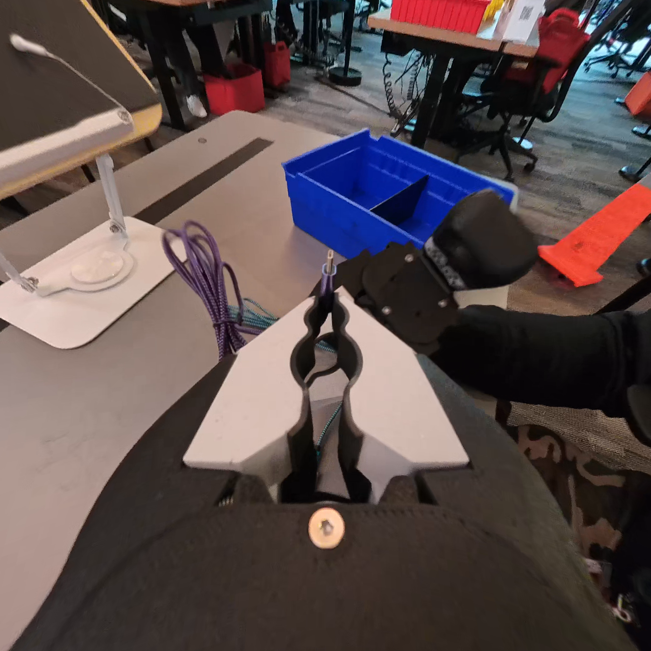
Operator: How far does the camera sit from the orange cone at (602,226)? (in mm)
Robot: Approximately 1364 mm.
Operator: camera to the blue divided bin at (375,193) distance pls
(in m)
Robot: Approximately 0.574 m.
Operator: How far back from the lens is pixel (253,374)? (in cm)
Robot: Approximately 8.7 cm.
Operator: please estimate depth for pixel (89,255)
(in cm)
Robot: Approximately 42.1 cm.
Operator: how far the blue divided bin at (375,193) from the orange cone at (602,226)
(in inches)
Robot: Approximately 57.7 in.
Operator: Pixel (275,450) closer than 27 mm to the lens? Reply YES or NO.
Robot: NO.
